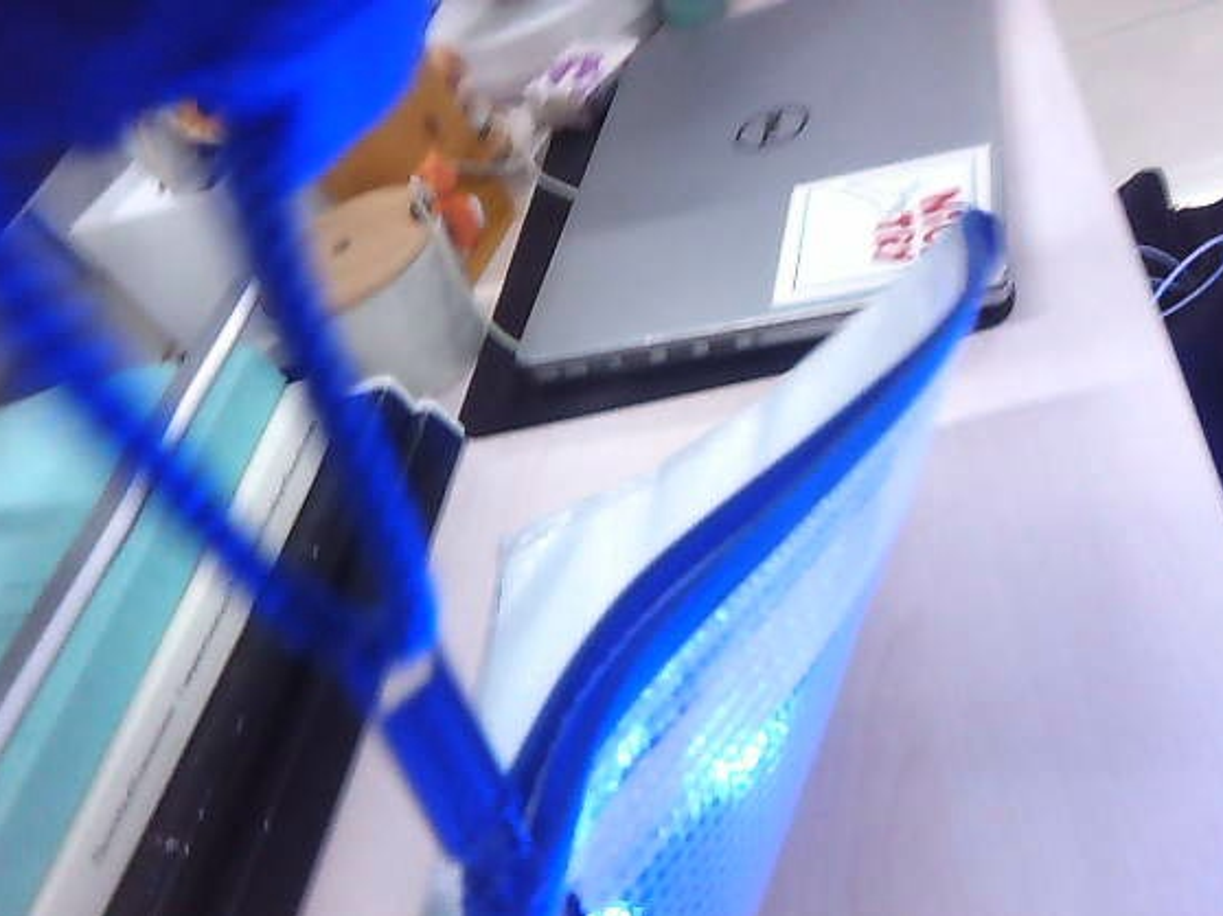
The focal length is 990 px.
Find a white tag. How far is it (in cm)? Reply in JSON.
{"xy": [860, 229], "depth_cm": 45.1}
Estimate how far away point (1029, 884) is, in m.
0.267
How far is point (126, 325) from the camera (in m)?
0.608
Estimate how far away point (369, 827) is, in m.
0.363
